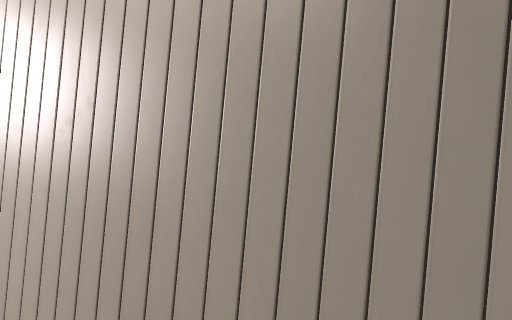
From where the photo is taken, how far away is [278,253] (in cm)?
91.7

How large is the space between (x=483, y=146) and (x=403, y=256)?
0.240m

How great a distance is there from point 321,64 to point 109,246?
789 mm

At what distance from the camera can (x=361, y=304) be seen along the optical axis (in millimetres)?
813

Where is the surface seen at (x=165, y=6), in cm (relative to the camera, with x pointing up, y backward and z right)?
(41.8, -114.7, -24.7)

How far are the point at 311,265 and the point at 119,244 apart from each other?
0.593 metres

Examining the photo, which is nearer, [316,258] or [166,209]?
[316,258]

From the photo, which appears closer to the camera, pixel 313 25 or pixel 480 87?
pixel 480 87

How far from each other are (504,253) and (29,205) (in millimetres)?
1404

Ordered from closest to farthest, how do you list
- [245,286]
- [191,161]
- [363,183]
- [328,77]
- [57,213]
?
[363,183] < [328,77] < [245,286] < [191,161] < [57,213]

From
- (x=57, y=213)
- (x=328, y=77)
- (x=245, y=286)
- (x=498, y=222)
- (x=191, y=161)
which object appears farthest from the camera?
(x=57, y=213)

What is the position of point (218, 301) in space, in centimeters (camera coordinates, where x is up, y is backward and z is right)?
(-33.5, -99.5, -8.9)

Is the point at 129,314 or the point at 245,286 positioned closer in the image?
the point at 245,286

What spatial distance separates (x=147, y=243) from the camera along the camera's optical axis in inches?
44.55

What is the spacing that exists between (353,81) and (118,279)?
32.89 inches

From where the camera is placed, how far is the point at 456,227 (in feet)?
2.403

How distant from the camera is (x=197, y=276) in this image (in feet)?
3.391

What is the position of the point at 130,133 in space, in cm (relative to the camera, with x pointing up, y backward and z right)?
(7.5, -119.3, -35.6)

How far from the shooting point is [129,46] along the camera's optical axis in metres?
1.217

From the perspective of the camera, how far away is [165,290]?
1.087 meters

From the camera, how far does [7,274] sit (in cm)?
149.3

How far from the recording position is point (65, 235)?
1.326 m

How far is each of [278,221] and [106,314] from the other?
24.90 inches
